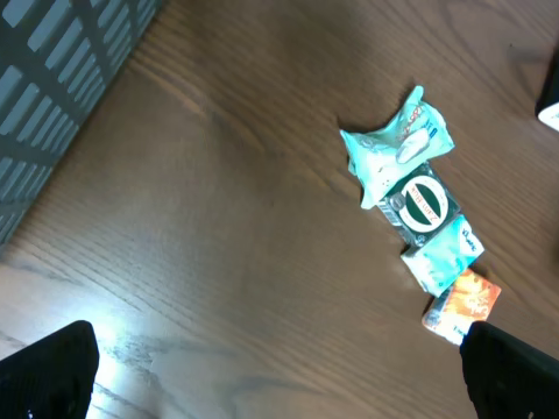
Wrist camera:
> What lateral offset separates the orange packet from the gripper's fingertips?
right by 7.5 inches
> Tool tip moves 20 inches along its heading. Still short of the orange packet afterwards?
no
